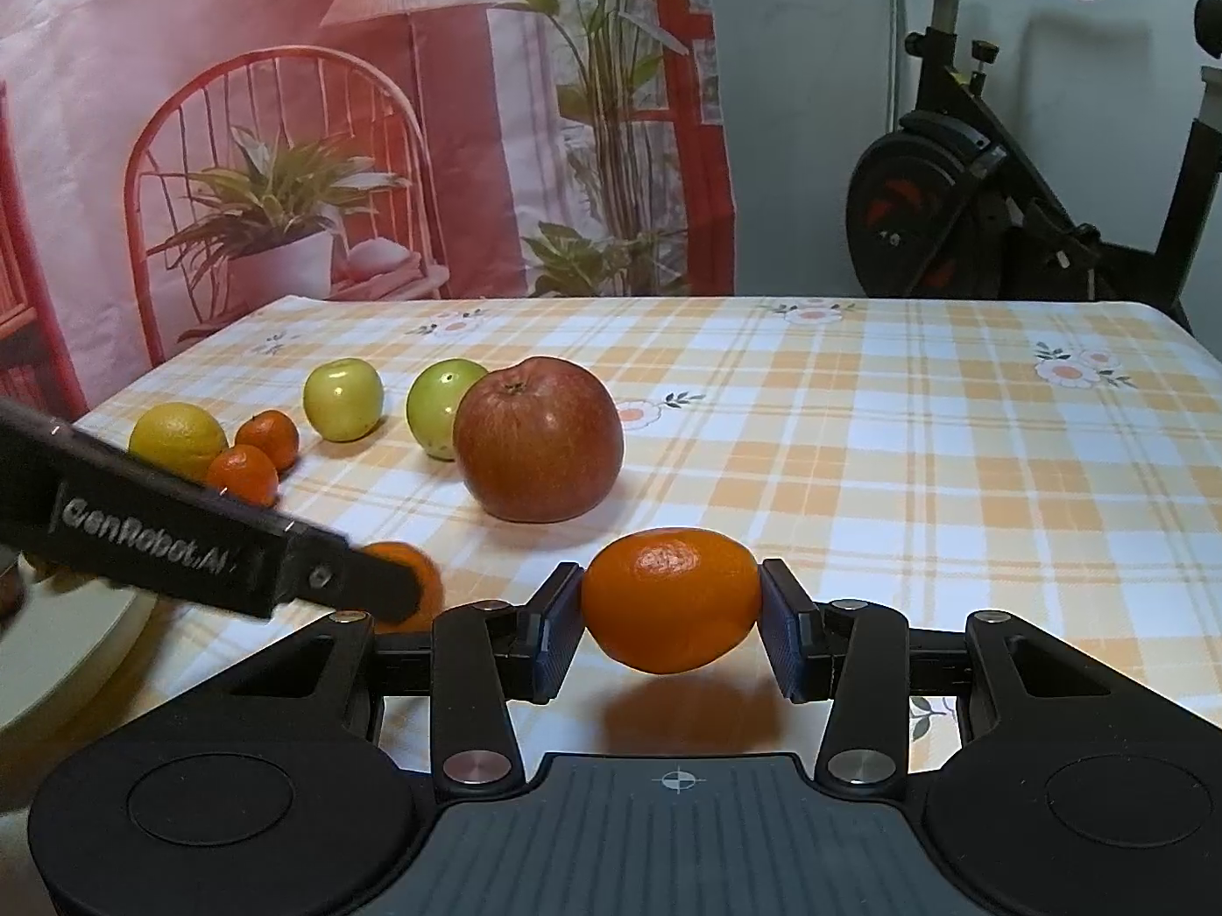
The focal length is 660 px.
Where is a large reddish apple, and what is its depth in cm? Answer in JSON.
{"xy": [537, 432], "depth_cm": 22.7}
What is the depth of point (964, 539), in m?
0.21
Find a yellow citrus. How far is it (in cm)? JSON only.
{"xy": [177, 436], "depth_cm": 26.6}
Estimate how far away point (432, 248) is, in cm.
81.6
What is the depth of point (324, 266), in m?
0.73
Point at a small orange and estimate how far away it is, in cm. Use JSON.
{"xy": [668, 602], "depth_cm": 12.6}
